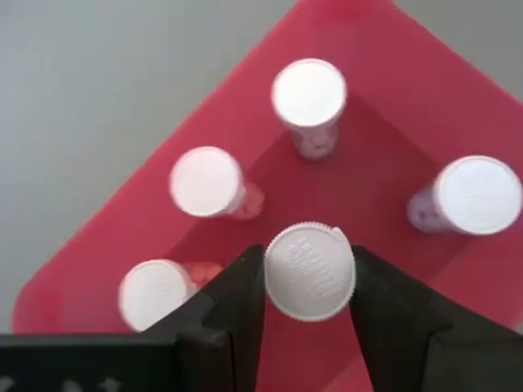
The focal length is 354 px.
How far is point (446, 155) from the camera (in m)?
0.172
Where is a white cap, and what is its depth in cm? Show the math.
Position in the image: (309, 311)
Edge pixels: (309, 222), (309, 321)
Size in pixels = 321 − 222 = 99 px
Physical size ≈ 2.7 cm
Depth = focal length × physical size ÷ size in pixels = 354 × 2.7 ÷ 99 = 9.7 cm
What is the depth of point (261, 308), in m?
0.090
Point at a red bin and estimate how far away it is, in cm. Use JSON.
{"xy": [391, 76], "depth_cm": 15.5}
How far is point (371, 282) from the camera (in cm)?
8.3
